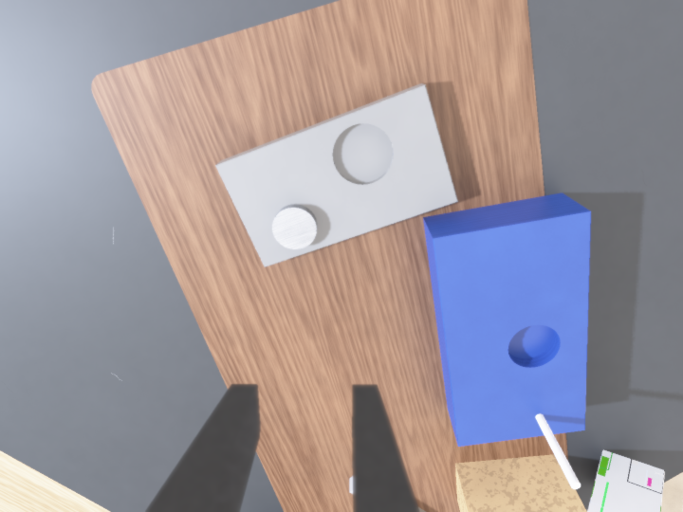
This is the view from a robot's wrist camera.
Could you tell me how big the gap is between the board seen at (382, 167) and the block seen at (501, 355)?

about 0.007 metres

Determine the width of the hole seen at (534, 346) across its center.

about 0.030 metres

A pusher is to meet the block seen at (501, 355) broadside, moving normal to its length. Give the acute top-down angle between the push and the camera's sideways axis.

about 13°

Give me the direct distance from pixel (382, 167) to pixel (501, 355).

about 0.131 metres

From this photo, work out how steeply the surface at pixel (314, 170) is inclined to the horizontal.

about 0°

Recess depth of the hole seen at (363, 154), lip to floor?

about 0.004 metres

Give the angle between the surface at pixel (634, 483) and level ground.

about 90°

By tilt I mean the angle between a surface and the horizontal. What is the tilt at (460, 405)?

about 0°

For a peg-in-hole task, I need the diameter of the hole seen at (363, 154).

about 0.033 metres

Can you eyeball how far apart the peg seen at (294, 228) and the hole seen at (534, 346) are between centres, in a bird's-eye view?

about 0.156 metres

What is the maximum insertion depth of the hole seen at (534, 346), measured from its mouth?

about 0.009 metres

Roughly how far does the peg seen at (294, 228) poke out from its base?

about 0.007 metres

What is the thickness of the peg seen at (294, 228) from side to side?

about 0.025 metres

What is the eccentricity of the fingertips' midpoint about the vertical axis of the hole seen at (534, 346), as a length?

about 0.144 metres

